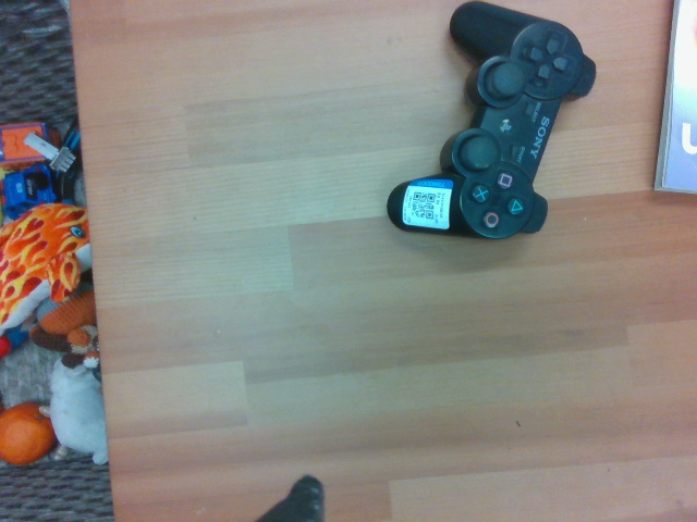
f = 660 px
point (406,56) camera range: 16.9 inches
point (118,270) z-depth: 17.2 inches
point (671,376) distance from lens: 17.0 inches
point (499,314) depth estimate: 17.1 inches
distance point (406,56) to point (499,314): 7.1 inches
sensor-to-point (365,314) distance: 17.1 inches
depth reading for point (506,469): 17.0 inches
